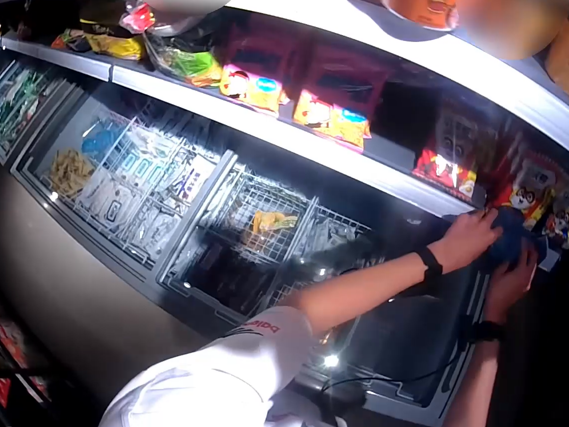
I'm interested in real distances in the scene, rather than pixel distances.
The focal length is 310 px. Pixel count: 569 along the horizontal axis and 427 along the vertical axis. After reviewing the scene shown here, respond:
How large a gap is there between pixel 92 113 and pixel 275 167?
99.1 cm

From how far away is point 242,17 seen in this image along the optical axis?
49.0 cm

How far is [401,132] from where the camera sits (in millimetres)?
538

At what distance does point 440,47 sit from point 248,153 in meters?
0.880

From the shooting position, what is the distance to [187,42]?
492 mm

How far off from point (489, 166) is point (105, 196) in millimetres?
1315

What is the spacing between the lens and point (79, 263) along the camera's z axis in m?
1.468

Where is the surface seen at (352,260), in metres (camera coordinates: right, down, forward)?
(0.235, 0.166, 1.048)

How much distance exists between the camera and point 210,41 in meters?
0.494

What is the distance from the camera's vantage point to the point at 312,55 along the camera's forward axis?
0.499 metres

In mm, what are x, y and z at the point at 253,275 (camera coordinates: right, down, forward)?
(-106, 216, 1048)

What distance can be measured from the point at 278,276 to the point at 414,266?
59.5 centimetres

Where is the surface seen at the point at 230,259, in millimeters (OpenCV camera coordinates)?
(-195, 166, 1097)

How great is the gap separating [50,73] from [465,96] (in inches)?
89.22

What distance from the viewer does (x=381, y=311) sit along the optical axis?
1.126 metres

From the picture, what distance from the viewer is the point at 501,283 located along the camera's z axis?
460 mm

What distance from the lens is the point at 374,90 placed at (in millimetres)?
496
